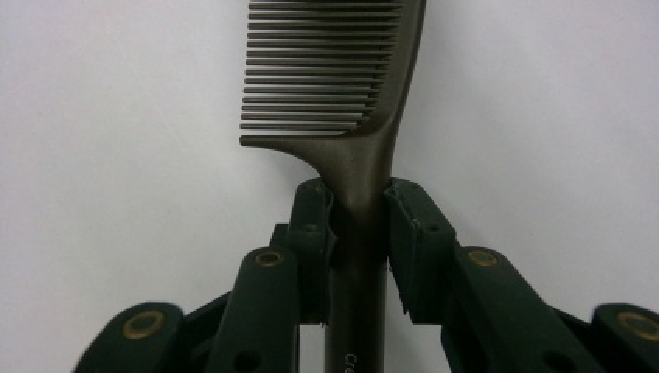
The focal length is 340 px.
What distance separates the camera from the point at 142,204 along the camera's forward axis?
13.2 centimetres

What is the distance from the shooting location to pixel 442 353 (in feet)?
0.40

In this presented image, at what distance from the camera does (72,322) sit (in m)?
0.13

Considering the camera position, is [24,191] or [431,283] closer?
[431,283]

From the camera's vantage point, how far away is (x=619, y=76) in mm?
122

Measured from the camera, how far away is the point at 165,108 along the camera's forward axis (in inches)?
5.18

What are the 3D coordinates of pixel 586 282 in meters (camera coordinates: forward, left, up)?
(0.122, -0.094, -0.035)

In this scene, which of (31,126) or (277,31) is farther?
(31,126)

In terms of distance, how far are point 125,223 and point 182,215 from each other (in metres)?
0.02

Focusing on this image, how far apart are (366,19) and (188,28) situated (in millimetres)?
85

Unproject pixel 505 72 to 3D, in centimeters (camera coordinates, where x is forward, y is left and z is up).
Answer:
(12.4, -6.6, 4.2)

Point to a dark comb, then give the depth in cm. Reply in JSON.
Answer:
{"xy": [358, 117], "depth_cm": 8.2}

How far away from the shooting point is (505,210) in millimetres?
124

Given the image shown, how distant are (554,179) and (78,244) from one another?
18.4cm

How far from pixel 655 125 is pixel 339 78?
12.2cm

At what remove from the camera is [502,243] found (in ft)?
0.41

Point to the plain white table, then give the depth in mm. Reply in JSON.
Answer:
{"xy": [117, 156], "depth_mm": 133}

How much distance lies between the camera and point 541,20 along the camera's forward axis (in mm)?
124
